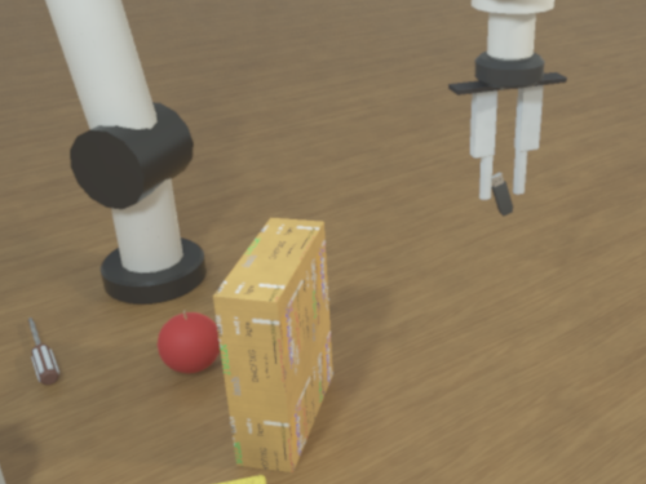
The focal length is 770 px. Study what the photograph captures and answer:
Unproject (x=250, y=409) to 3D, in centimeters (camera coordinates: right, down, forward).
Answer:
(-6.7, 15.7, 73.0)

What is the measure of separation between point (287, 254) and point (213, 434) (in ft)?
0.713

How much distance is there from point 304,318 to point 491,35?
0.335m

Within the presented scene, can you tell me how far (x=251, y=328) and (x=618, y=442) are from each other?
0.390 meters

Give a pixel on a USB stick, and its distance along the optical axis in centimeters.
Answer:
(501, 195), 83.8 centimeters

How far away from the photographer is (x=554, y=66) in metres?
1.993

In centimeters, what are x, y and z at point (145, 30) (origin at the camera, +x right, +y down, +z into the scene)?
(-56.3, -67.9, 252.8)

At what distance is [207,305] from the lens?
1.036 meters

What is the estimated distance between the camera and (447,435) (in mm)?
784

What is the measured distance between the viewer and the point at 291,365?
720mm

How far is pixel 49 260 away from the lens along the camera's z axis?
1.173 meters

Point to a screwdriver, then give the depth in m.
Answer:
[43,359], 0.915 m

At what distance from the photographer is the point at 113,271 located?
3.474 ft

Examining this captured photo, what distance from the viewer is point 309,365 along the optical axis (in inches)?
30.81

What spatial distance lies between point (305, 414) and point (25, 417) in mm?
308

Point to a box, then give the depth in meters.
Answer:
[275, 342], 0.684 meters

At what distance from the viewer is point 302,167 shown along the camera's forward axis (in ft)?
4.747
